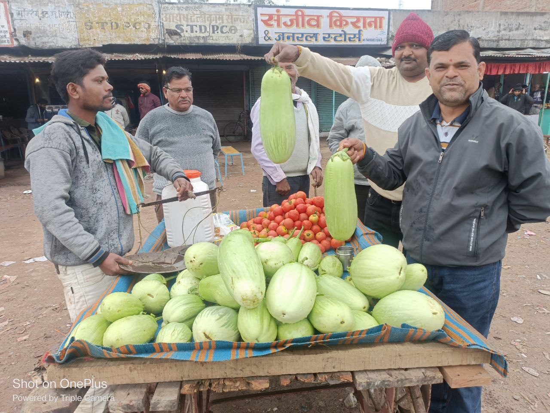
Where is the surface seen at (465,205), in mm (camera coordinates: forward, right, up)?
(1797, 1001, 3)

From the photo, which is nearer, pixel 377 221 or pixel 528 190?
pixel 528 190

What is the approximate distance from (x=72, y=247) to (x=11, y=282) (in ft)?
11.2

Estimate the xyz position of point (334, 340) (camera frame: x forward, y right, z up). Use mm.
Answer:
(1362, 236, -532)

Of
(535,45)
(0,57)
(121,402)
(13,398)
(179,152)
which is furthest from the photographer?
(535,45)

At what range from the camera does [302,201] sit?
120 inches

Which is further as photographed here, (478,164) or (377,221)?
(377,221)

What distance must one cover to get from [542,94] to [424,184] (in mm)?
18398

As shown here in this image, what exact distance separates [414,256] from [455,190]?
0.48 metres

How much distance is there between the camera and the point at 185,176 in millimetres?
2613

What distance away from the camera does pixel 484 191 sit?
1810mm

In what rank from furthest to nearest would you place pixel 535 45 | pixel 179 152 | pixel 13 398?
1. pixel 535 45
2. pixel 179 152
3. pixel 13 398

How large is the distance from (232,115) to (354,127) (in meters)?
12.1

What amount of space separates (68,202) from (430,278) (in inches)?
88.3

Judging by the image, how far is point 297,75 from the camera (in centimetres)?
251

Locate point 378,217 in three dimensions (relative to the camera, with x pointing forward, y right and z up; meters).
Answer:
(3.03, 0.92, -0.10)

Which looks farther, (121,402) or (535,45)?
(535,45)

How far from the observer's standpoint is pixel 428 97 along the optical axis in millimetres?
2016

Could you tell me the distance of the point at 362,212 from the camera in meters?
3.76

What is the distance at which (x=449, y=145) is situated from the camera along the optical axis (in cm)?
186

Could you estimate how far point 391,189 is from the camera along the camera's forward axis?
2.31m

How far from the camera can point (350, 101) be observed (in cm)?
367

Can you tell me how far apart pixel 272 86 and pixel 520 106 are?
13.8 metres
